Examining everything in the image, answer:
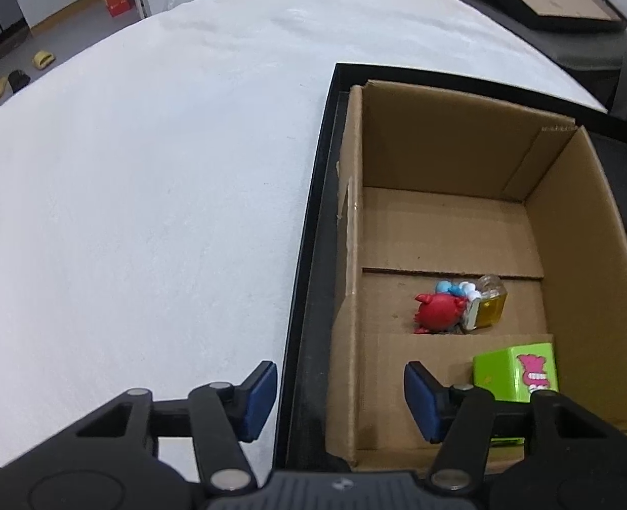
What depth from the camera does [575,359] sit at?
0.593 feet

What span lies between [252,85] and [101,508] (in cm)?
38.8

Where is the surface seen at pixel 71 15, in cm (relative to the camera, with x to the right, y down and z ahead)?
(-155.5, -152.9, 164.7)

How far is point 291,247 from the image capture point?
0.27 meters

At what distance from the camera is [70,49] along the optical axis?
4.564ft

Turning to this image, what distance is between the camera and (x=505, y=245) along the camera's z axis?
0.808 feet

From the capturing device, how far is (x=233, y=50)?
15.96 inches

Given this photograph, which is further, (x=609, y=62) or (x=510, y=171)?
(x=609, y=62)

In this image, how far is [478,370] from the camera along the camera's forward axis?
18.2cm

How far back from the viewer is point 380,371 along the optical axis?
0.21 m

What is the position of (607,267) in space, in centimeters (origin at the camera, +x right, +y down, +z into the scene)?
(16.3, 0.4, 16.3)

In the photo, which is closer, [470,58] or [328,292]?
[328,292]

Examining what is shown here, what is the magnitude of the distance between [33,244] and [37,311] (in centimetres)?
7.5

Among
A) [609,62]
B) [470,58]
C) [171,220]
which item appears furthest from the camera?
[609,62]

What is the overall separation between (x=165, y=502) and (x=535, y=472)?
0.07 metres

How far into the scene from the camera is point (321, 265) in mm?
255

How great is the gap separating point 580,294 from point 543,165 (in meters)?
0.10

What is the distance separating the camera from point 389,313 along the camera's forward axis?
231mm

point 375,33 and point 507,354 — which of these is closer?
point 507,354

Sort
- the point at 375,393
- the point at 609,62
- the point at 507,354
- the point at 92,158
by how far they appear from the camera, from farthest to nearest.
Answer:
the point at 609,62
the point at 92,158
the point at 375,393
the point at 507,354

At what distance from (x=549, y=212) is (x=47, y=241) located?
16.53 inches

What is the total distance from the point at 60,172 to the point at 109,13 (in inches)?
76.25

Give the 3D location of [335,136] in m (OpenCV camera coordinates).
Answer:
(0.018, -0.101, 0.313)
